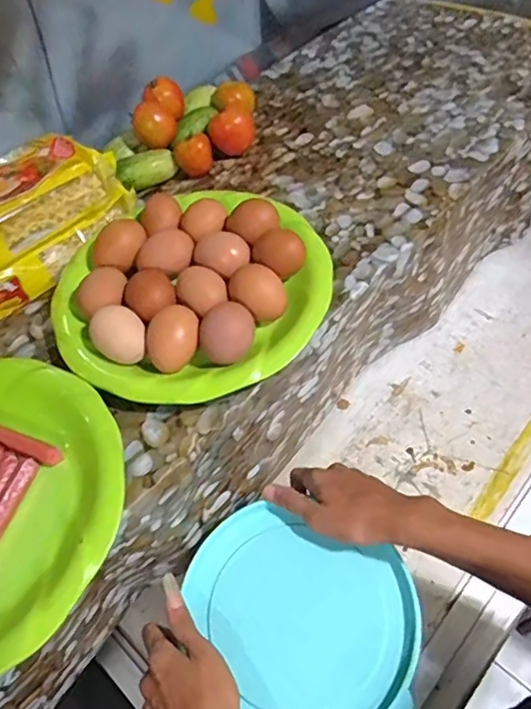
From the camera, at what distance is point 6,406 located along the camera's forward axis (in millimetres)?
447

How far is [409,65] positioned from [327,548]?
23.75 inches

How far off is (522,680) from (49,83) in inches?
57.08

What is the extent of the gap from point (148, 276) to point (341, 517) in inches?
10.16

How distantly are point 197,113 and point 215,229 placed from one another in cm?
19.8

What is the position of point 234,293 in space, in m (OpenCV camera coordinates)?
(-0.026, -0.051, 0.458)

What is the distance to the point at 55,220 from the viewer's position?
52.0 cm

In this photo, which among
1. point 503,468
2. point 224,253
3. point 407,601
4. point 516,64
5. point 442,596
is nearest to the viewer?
point 407,601

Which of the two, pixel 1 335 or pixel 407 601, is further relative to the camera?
pixel 1 335

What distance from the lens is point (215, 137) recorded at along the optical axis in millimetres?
611

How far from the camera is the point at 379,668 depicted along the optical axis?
424mm

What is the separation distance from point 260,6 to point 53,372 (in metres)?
0.89

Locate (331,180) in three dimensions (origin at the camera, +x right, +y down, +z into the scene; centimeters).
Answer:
(7.0, -18.5, 59.0)

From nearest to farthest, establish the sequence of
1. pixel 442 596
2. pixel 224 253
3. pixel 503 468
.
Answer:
pixel 224 253
pixel 442 596
pixel 503 468

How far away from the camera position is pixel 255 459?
522 millimetres

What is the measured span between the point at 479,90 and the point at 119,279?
0.49 metres

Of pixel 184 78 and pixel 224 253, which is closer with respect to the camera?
pixel 224 253

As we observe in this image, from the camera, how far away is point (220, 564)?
0.48 meters

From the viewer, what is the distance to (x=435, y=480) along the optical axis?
0.61m

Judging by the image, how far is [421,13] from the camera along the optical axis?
0.81m

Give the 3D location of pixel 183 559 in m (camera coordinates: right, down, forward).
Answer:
(-0.074, 0.183, 0.497)

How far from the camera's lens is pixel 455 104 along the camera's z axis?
655 mm

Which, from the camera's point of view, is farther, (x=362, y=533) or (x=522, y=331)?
(x=522, y=331)
